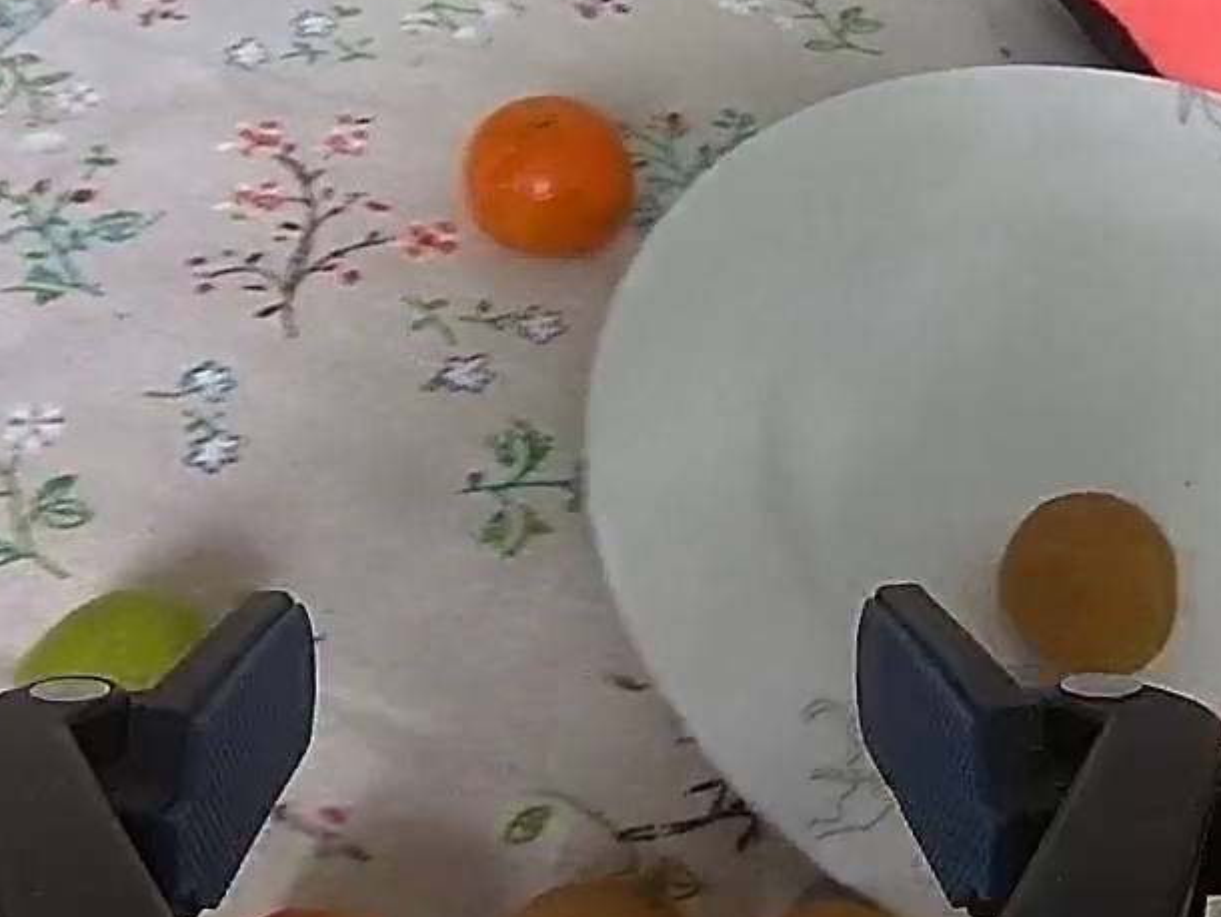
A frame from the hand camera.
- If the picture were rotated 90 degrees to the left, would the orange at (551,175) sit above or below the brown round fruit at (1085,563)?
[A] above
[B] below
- B
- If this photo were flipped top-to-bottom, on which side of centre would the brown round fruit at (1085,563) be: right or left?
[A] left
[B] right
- B
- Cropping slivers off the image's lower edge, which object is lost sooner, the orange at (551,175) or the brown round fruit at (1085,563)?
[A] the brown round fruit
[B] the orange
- A
